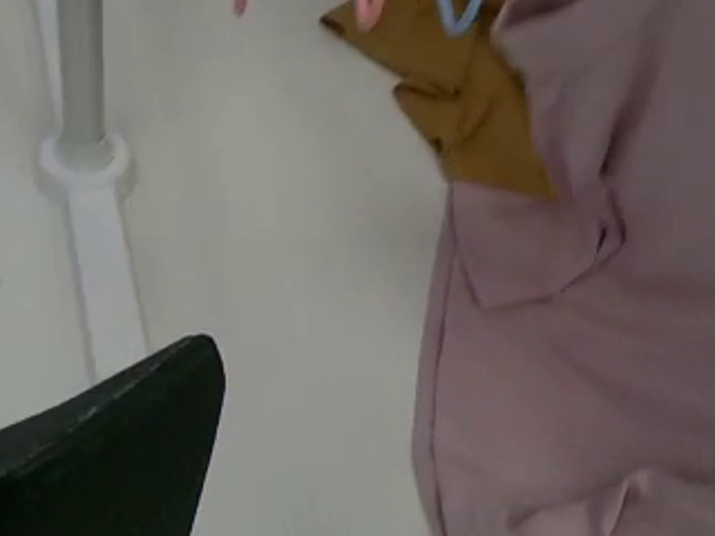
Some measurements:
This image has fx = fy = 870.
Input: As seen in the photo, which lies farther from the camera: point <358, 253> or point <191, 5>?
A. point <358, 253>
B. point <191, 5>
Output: B.
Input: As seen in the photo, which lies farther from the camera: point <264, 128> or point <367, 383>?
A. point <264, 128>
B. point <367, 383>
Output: A.
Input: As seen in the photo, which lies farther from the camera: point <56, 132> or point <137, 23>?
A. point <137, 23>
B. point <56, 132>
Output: A.
